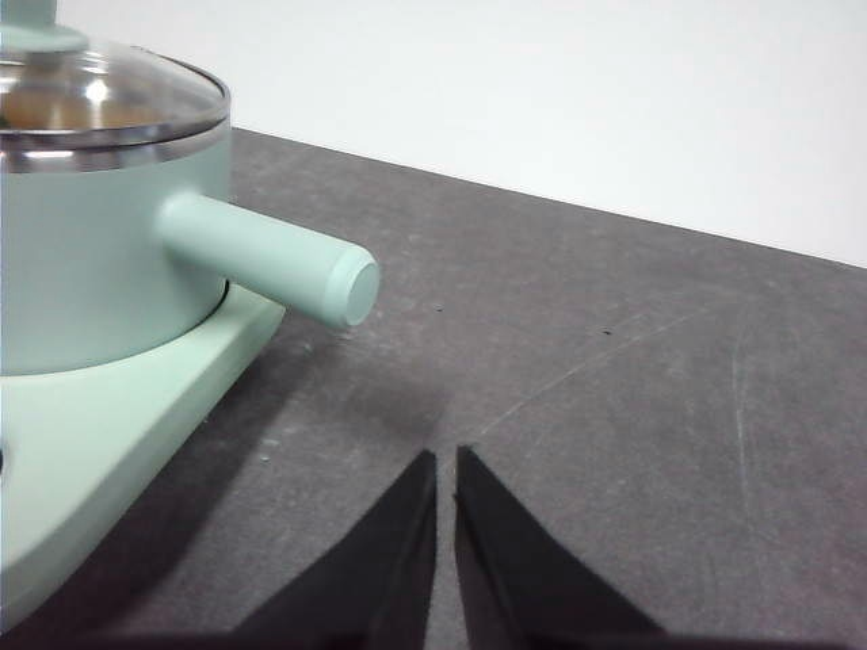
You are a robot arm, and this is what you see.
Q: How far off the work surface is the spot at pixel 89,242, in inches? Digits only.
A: 4.3
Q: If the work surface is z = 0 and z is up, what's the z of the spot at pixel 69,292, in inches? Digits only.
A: 3.6
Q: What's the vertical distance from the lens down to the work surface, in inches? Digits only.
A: 8.6
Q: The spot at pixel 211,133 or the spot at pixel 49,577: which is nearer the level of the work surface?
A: spot at pixel 49,577
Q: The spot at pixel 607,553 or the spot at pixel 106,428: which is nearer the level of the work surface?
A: spot at pixel 607,553
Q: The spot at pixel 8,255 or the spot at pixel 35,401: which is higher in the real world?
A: spot at pixel 8,255
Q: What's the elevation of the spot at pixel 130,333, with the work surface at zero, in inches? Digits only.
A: 2.7
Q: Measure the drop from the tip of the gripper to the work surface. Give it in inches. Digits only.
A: 5.2
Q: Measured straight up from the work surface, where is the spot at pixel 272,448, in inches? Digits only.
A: 0.0
